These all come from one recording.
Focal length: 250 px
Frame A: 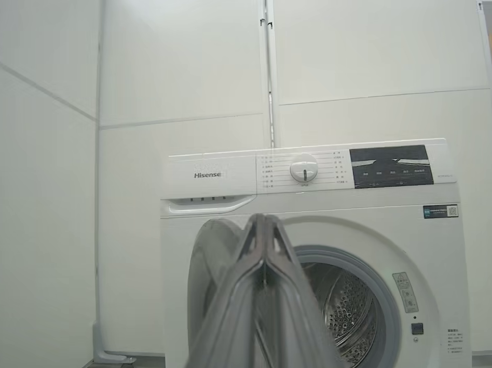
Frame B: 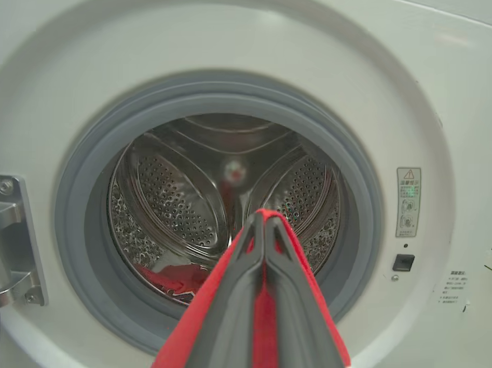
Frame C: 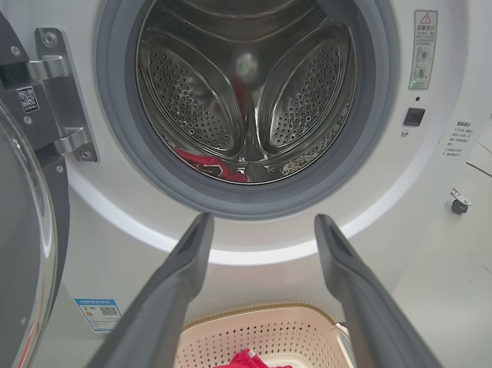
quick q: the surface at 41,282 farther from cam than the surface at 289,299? no
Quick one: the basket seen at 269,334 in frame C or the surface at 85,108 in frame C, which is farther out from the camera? basket seen at 269,334 in frame C
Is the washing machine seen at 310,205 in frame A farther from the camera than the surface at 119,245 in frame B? yes
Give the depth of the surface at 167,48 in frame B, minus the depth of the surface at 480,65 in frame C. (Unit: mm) -42
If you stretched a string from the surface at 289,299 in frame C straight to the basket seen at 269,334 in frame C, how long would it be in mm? 76
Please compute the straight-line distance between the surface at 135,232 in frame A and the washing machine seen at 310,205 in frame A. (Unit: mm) 947
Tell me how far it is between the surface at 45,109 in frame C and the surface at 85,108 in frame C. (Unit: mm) 45
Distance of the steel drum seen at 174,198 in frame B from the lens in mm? 610
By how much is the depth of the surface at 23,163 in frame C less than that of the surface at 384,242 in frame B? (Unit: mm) 102
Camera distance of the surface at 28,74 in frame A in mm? 873
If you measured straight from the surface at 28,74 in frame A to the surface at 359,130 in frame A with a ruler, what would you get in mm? 1187
